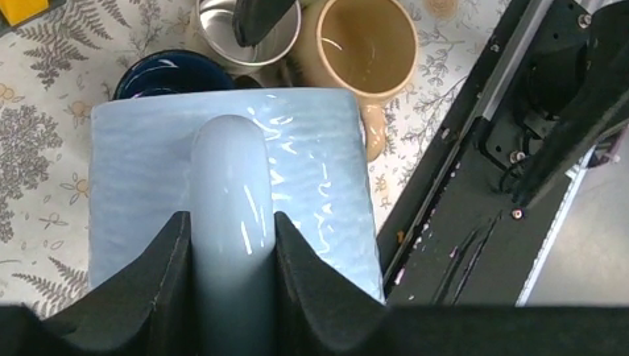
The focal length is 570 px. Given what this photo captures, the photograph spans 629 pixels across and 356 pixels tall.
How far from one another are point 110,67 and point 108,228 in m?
0.31

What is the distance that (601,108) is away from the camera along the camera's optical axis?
0.424ft

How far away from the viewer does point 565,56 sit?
0.55 metres

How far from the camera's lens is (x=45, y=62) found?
413 mm

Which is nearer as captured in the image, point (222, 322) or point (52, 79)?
point (222, 322)

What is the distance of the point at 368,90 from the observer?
0.46 meters

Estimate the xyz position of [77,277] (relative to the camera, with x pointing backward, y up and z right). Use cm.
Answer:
(-41.5, -7.6, -18.0)

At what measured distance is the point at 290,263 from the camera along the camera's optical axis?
0.10 m

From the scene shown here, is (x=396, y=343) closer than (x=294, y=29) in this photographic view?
Yes

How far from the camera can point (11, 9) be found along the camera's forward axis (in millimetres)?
368

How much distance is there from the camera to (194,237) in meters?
0.12

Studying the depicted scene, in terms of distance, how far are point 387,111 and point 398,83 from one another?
0.318 feet

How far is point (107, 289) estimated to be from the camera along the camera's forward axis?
0.09 meters

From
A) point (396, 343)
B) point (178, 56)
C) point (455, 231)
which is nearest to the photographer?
point (396, 343)

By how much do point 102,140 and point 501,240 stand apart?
18.58 inches

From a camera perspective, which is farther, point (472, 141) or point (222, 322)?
point (472, 141)

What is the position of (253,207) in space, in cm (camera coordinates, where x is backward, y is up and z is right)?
(-11.7, -0.6, -1.3)

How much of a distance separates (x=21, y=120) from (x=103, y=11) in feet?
0.36

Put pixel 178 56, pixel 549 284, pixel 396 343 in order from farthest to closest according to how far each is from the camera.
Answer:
pixel 549 284 → pixel 178 56 → pixel 396 343

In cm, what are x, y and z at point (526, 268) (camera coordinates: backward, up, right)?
(-57.4, -8.5, 19.9)

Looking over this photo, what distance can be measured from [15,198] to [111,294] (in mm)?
368

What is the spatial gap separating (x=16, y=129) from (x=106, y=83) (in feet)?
0.25

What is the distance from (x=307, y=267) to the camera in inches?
4.06
